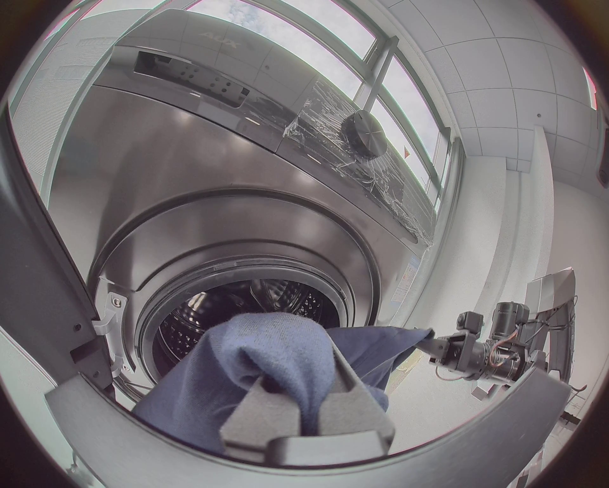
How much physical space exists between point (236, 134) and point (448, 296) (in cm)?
249.3

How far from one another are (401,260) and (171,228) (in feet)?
1.12

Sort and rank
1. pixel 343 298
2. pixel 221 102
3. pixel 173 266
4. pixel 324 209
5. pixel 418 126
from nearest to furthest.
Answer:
1. pixel 221 102
2. pixel 173 266
3. pixel 324 209
4. pixel 343 298
5. pixel 418 126

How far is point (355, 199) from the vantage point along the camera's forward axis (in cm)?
18.9

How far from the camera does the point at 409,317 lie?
1839 millimetres

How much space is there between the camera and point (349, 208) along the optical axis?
0.19 m

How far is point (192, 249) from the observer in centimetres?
13.4

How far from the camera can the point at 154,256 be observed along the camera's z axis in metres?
0.12

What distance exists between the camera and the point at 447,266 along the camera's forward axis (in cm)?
167.4

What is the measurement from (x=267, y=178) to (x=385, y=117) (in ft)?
5.35

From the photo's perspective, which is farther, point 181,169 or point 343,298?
point 343,298

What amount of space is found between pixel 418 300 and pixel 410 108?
2218mm

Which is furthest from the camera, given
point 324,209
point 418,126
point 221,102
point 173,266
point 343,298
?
point 418,126

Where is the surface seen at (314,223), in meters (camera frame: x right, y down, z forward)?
(0.011, -0.022, 0.183)

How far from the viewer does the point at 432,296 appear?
1.74m

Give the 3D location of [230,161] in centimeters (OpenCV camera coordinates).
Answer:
(-6.2, -6.8, 12.3)

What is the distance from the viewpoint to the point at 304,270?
19.1 cm

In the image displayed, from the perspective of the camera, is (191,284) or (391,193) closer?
(191,284)

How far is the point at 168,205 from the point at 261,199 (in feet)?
0.27

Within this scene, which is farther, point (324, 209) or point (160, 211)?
point (324, 209)

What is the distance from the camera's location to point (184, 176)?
0.11 m

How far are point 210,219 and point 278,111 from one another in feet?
0.37

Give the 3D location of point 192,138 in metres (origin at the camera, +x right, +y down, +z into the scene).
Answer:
(-0.090, -0.084, 0.103)
